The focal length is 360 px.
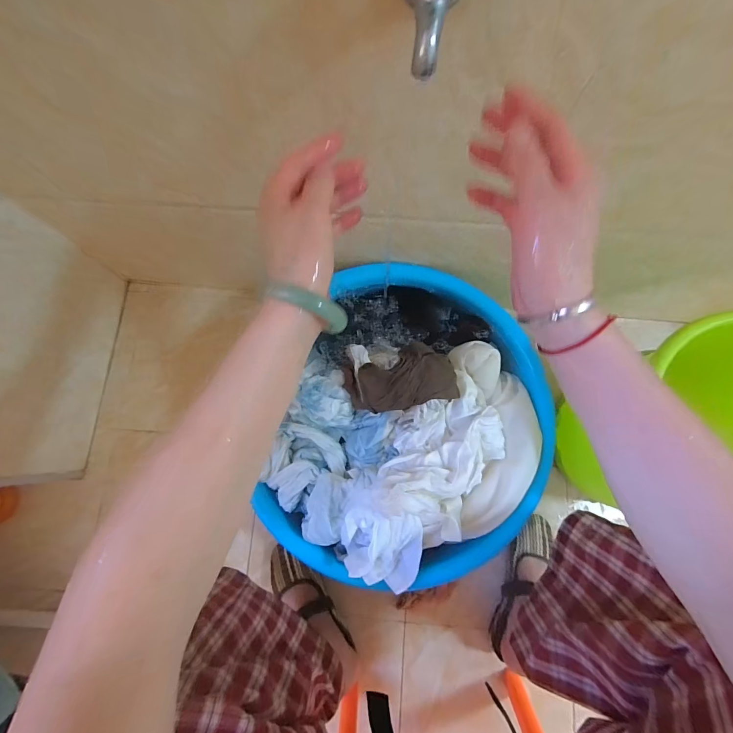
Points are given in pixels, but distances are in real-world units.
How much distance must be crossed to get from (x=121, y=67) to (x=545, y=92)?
1.213 ft

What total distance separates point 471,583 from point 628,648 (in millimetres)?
367

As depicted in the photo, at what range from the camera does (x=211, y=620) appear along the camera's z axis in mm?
413

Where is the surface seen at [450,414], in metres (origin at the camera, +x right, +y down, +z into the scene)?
(0.128, 0.073, 0.553)

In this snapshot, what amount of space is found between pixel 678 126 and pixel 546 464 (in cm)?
41.1

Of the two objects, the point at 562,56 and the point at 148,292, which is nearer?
the point at 562,56

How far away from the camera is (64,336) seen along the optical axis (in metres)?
0.64

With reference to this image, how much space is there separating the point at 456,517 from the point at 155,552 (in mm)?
386

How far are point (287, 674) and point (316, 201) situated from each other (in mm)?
489

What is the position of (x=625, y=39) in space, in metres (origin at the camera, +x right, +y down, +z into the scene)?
(0.190, -0.240, 0.266)

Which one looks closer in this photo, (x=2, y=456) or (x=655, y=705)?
(x=655, y=705)

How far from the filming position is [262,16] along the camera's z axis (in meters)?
0.28

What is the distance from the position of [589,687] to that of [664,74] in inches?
24.85

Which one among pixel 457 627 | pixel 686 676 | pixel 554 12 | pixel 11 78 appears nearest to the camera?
pixel 554 12

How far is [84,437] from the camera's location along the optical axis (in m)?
0.70

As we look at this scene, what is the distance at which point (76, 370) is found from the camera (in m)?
0.66

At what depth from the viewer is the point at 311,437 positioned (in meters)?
0.57

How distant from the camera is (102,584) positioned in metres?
0.18

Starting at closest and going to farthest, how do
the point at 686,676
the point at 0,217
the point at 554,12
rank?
the point at 554,12, the point at 686,676, the point at 0,217

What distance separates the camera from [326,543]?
20.42 inches

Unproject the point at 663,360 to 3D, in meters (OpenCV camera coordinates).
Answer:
(0.376, -0.007, 0.457)

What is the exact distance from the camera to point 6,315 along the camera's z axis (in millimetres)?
552

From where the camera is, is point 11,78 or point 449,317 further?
point 449,317
